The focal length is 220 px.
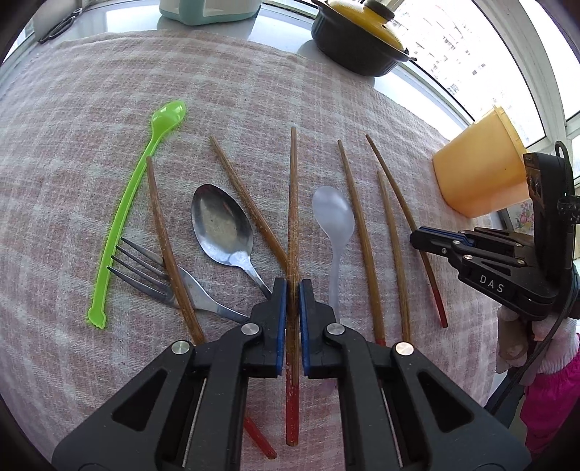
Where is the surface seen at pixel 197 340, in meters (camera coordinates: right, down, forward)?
(-0.053, 0.063, 0.108)

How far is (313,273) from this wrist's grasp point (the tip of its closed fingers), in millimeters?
24

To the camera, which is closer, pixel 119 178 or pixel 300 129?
pixel 119 178

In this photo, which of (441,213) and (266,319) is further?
(441,213)

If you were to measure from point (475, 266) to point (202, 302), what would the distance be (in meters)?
0.174

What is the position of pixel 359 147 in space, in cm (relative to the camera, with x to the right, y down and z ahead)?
(6.9, -8.1, 20.6)

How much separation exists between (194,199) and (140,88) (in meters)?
0.135

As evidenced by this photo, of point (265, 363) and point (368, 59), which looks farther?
point (368, 59)

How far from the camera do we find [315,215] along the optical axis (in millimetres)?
162

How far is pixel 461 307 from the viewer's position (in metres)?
0.207

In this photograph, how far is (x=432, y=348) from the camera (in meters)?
0.171

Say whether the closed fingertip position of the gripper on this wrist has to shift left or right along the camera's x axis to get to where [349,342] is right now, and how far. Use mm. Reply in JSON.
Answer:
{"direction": "right", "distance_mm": 21}

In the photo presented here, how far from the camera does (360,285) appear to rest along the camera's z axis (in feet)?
0.525

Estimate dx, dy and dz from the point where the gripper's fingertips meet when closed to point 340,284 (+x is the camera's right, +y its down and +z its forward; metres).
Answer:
(0.036, 0.005, 0.023)

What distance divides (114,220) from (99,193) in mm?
25

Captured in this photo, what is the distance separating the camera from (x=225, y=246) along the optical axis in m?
0.127

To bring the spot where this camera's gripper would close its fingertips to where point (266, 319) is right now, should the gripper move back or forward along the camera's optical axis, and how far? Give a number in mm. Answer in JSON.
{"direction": "back", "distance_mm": 47}

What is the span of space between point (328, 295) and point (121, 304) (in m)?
0.135

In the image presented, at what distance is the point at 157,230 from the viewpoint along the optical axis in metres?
0.113

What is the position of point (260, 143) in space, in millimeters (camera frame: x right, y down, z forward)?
(-24, -66, 163)

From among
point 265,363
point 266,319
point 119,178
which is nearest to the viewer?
point 265,363

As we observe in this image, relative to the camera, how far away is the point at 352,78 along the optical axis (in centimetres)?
25.6

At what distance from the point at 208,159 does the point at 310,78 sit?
0.546ft

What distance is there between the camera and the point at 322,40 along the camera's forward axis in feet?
0.789

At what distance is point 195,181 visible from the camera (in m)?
0.136

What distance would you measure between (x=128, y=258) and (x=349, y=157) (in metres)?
0.195

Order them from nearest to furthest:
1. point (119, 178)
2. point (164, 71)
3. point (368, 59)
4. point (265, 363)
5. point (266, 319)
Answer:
point (265, 363) < point (266, 319) < point (119, 178) < point (164, 71) < point (368, 59)
